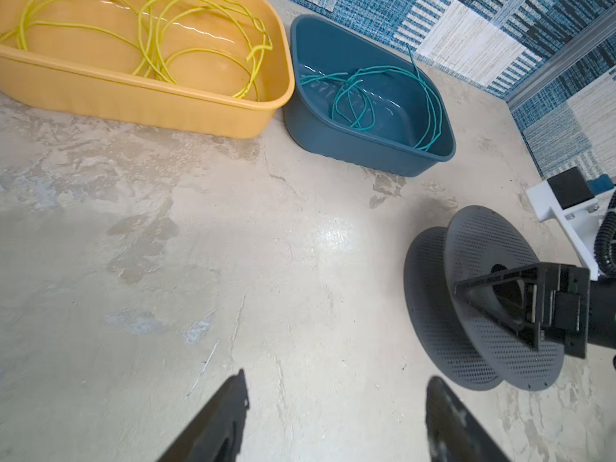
In a top-bottom mirrored copy of this photo, which side shows the dark grey perforated spool at (x=442, y=337), right or left?

right

Should a centred tool travel away from or towards the right side of the frame to grab the dark grey perforated spool at (x=442, y=337)?

towards

